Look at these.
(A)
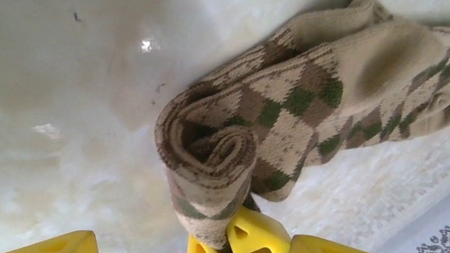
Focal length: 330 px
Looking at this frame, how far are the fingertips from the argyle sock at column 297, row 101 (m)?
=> 0.068
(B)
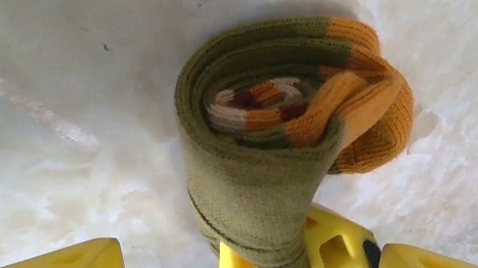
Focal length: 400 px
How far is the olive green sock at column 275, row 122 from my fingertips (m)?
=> 0.039
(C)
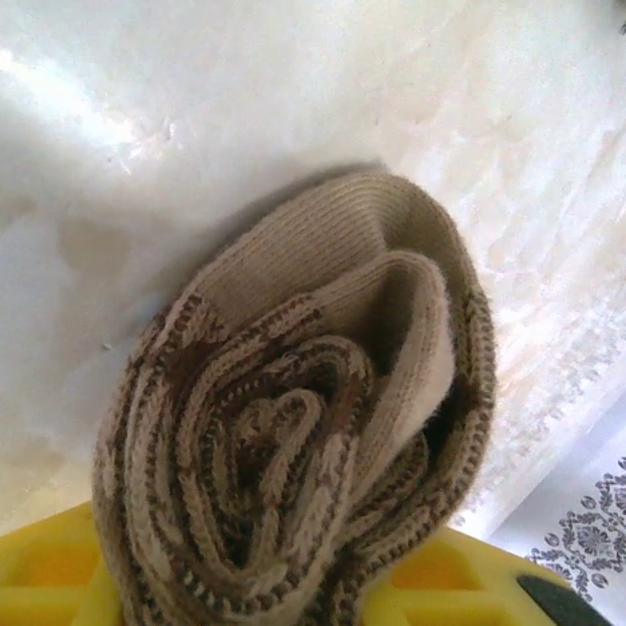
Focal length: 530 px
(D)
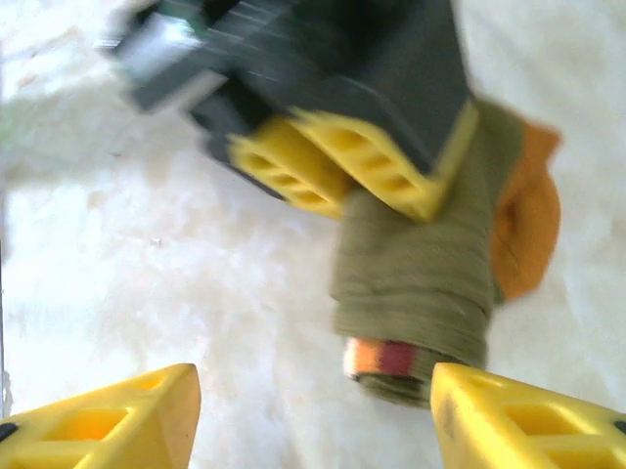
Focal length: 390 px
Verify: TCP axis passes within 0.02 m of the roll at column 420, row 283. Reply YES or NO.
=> NO
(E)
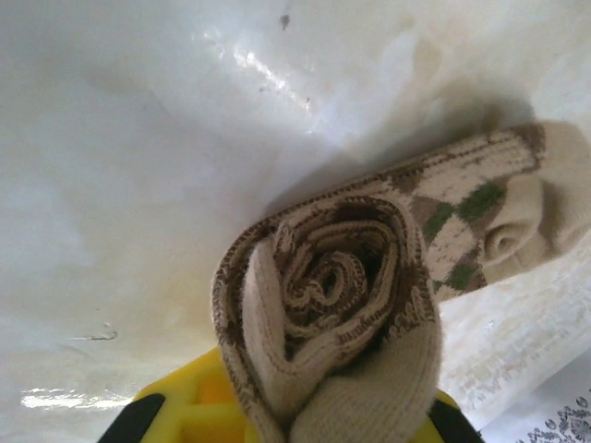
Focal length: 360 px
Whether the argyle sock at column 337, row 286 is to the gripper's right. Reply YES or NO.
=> YES
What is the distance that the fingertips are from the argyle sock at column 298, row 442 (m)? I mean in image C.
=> 0.034
